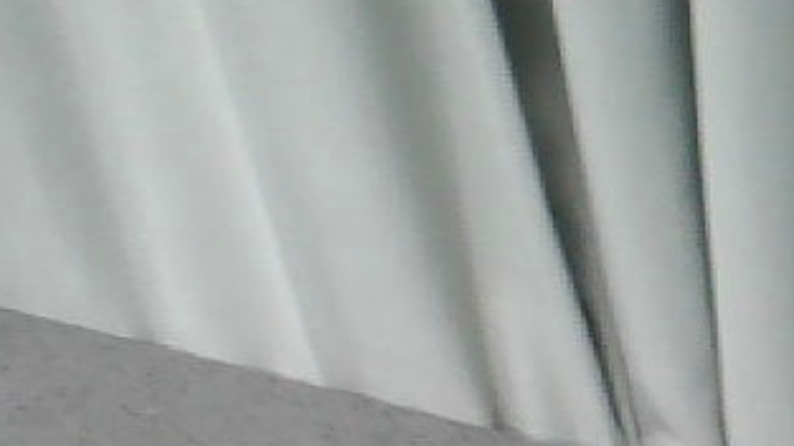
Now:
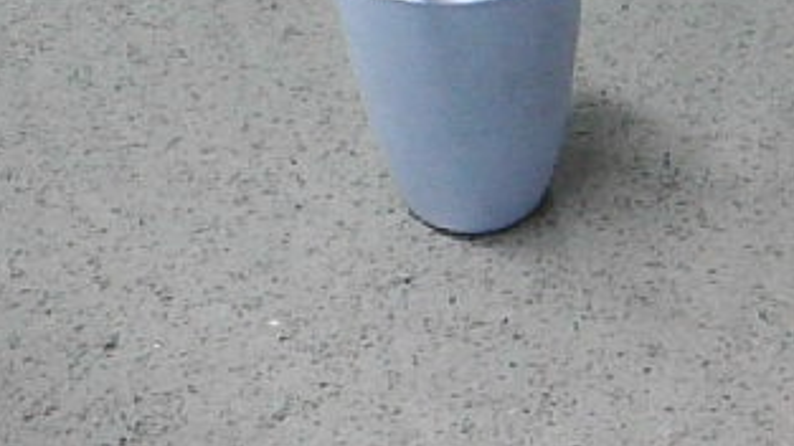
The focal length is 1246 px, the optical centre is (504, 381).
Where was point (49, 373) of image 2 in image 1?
out of view
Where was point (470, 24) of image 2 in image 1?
out of view
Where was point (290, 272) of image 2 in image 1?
out of view
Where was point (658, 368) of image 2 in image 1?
out of view
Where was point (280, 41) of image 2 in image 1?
out of view
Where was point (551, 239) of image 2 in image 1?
out of view
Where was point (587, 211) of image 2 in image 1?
out of view
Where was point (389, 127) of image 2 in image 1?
out of view
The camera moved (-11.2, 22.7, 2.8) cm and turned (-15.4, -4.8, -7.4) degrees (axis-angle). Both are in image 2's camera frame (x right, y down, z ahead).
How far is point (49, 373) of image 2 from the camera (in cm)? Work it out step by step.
In image 1: out of view, so can't triangulate
Depth ≈ 40.2 cm
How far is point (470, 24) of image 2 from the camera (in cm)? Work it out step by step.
In image 1: out of view, so can't triangulate
Depth ≈ 34.8 cm
